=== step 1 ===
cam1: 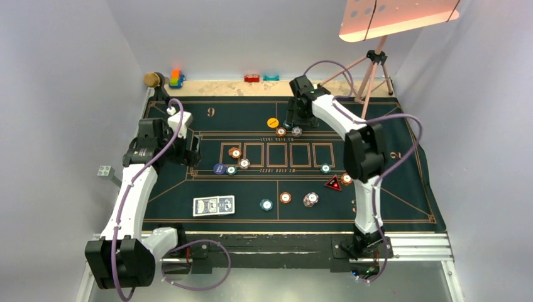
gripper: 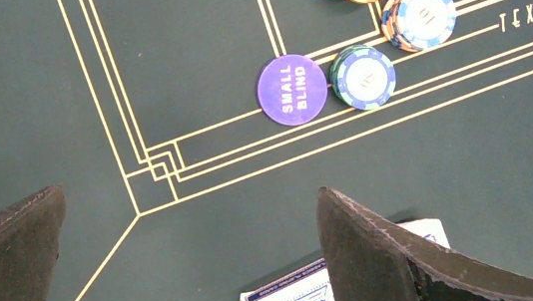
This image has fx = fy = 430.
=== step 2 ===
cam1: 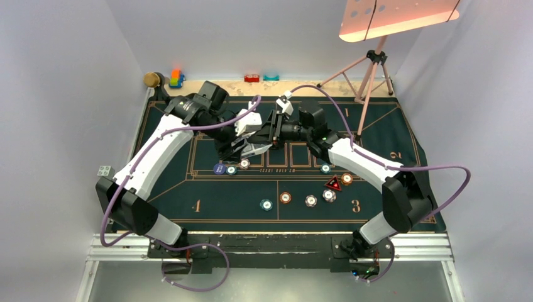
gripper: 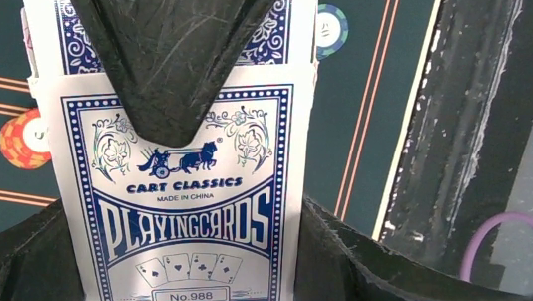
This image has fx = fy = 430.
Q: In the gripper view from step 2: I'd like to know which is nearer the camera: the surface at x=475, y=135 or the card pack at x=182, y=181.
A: card pack at x=182, y=181
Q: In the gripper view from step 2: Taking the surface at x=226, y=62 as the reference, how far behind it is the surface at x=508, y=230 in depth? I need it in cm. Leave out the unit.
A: 34.8
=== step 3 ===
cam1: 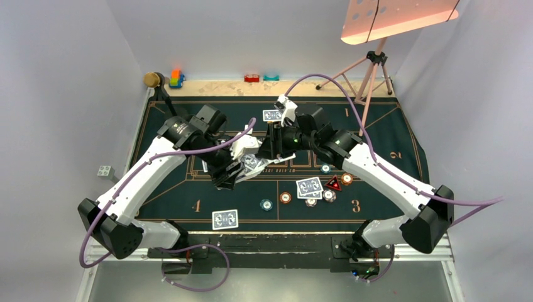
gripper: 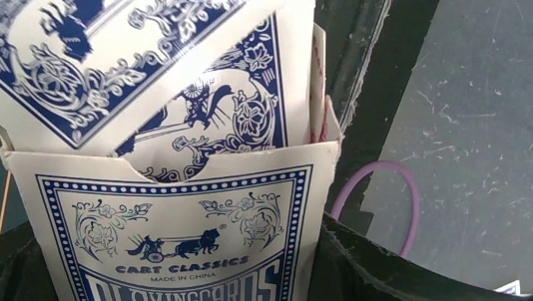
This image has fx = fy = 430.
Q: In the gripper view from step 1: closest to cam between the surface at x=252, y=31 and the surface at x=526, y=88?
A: surface at x=252, y=31
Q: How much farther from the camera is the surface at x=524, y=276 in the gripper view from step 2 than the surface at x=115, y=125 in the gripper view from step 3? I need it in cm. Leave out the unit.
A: 36.7
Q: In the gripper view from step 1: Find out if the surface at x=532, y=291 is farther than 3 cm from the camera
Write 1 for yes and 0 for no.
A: 1
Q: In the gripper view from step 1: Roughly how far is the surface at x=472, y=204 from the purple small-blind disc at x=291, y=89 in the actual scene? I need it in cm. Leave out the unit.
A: 15.8
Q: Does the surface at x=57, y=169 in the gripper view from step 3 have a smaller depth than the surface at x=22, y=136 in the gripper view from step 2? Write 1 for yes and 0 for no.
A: 1
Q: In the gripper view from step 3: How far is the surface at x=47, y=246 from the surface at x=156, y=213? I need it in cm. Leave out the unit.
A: 2.7
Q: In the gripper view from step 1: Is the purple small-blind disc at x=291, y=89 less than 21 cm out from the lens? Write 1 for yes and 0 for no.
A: 0
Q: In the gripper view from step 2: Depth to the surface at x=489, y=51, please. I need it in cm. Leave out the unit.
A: 39.0
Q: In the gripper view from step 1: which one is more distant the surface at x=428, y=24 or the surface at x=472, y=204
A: surface at x=472, y=204
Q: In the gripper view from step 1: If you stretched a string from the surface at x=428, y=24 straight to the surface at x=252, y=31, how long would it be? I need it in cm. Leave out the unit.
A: 11.4
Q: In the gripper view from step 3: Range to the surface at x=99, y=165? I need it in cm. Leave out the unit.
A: 7.7
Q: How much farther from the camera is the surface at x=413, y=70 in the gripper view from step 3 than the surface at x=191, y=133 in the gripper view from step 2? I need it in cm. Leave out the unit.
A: 30.2
